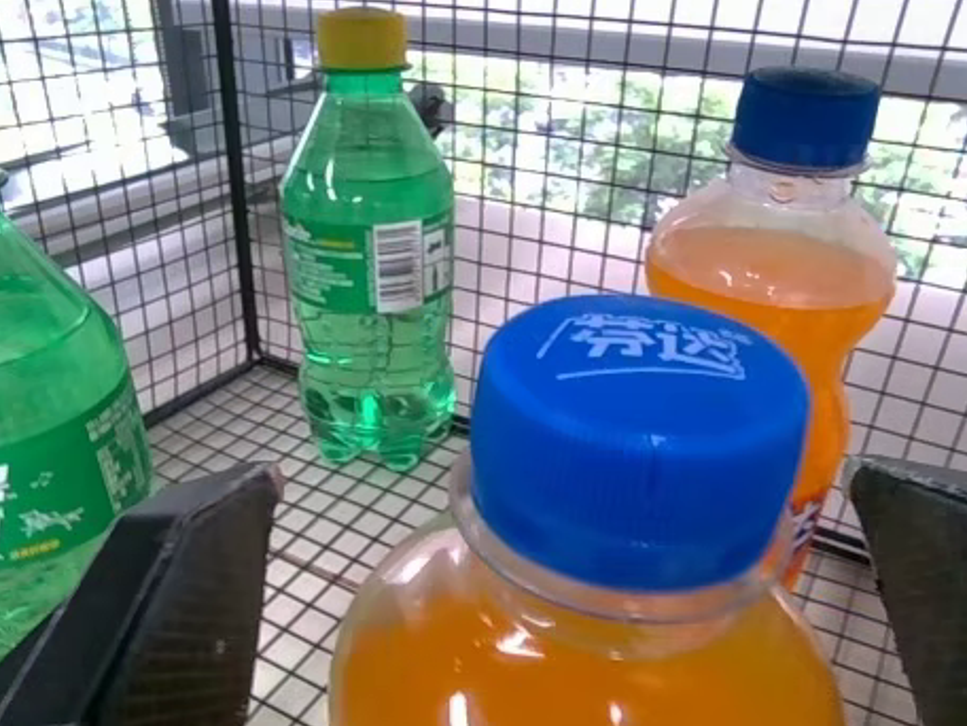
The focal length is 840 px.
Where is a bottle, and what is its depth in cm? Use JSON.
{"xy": [613, 684], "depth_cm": 8.2}
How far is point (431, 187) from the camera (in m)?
0.309
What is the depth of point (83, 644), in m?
0.063
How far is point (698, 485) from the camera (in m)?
0.071
